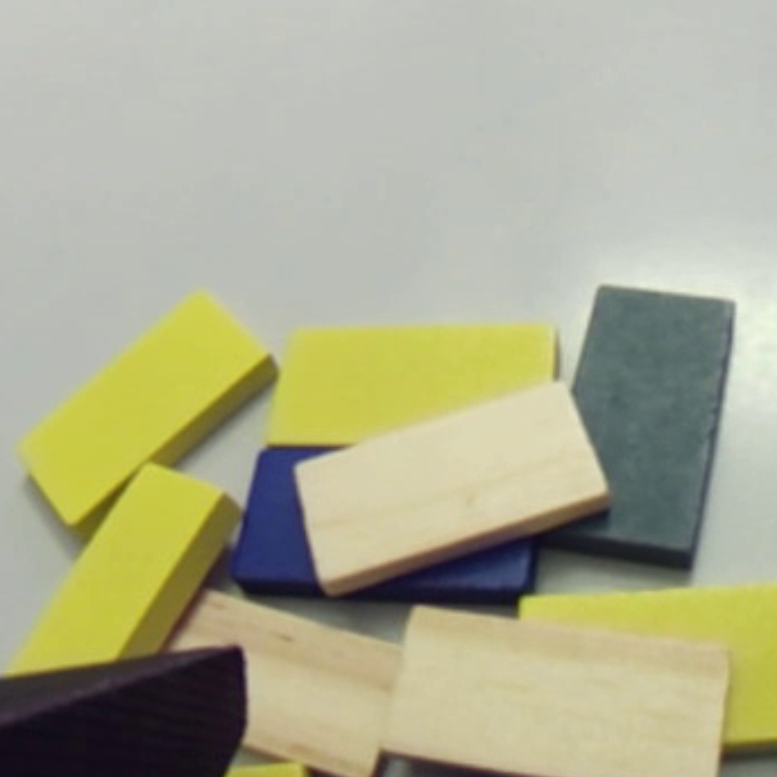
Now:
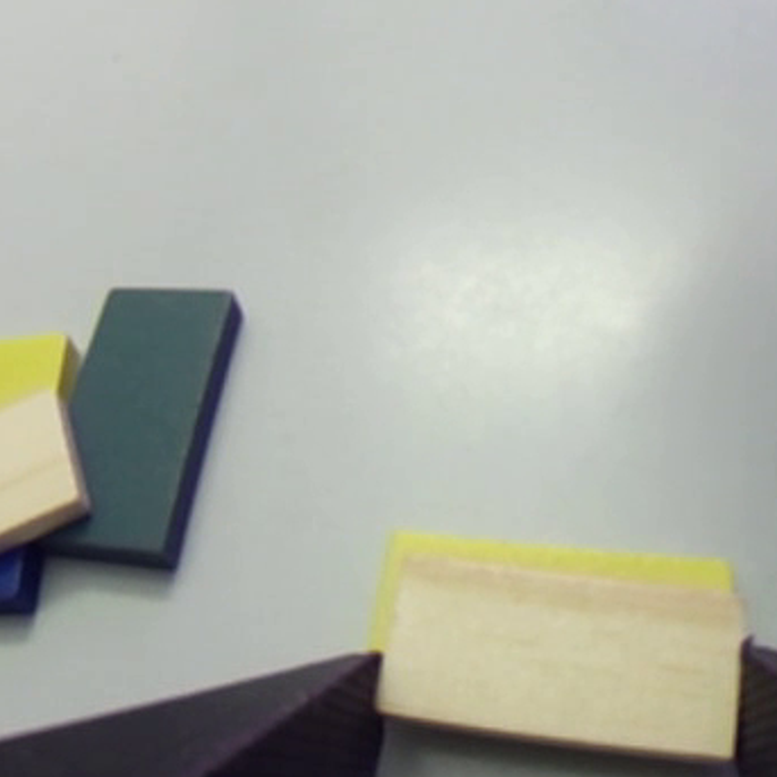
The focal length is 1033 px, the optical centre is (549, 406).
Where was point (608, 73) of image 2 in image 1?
out of view
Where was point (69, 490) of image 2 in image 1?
[596, 484]
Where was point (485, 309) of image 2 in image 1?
out of view
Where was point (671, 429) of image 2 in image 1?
out of view
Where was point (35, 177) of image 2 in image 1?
[472, 163]
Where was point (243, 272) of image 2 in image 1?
[727, 284]
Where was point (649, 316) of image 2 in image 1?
out of view
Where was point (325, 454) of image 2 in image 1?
out of view
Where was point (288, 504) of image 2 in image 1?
out of view
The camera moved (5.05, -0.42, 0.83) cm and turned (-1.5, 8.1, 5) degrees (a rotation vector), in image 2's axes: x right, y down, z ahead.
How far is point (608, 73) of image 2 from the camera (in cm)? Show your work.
Same point in image 1: out of view, so can't triangulate
Depth: about 17.4 cm
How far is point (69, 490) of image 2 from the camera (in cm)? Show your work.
Same point in image 1: (596, 484)
Lens distortion: too large to triangulate
Depth: about 12.4 cm
